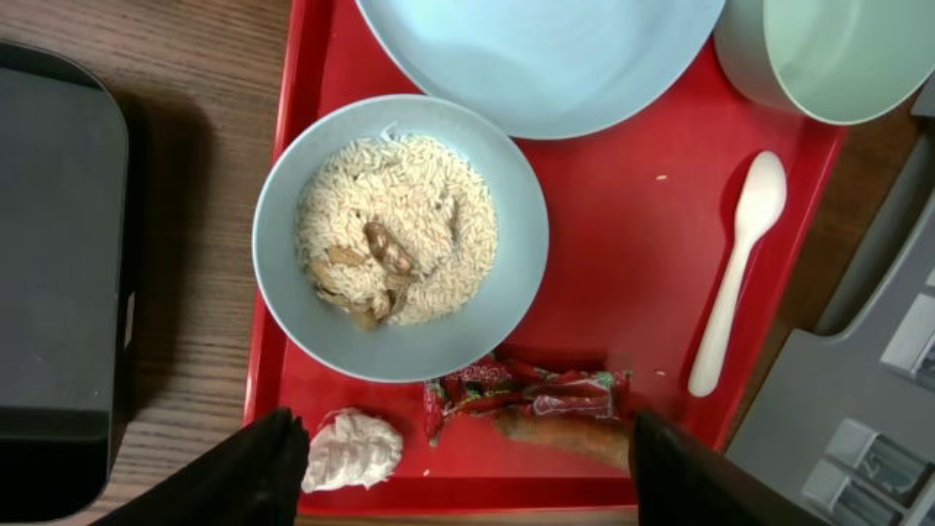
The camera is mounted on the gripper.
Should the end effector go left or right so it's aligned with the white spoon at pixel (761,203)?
Right
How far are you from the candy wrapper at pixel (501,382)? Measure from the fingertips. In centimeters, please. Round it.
Approximately 18 cm
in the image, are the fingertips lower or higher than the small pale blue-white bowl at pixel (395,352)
Lower
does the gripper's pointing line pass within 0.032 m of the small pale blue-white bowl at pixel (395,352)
No
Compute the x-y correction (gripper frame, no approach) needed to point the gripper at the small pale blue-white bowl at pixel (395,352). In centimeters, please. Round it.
3 cm to the left, then 6 cm down
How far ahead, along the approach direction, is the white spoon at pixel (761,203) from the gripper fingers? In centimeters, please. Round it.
Approximately 20 cm
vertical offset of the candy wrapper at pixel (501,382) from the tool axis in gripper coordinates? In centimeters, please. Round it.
10 cm down
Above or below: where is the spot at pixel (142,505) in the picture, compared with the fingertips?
Below
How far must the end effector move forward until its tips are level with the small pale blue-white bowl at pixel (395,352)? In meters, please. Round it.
Approximately 0.11 m
